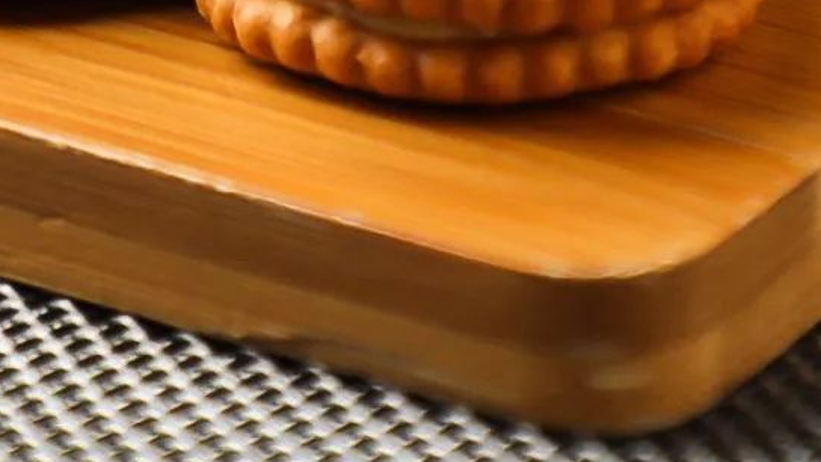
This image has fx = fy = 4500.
Determine the distance from the golden brown biscuit at column 458, row 59 to the spot at column 602, row 313. (in cm)
Answer:
about 2.6 cm
How far from the camera would you say the golden brown biscuit at column 458, row 59 is? (in cm)
Answer:
about 35.7 cm
quick q: the spot at column 119, row 30 under 70 cm from the cam?
Answer:
yep
Is the spot at column 127, row 334 nearer than 59 cm to the camera or not?
Answer:
yep
Camera-to-spot at column 468, row 261 range? (in cm)
Answer:
about 34.2 cm
In this picture, how far from the camera is the spot at column 602, row 313? (in cm)
Answer:
about 34.1 cm
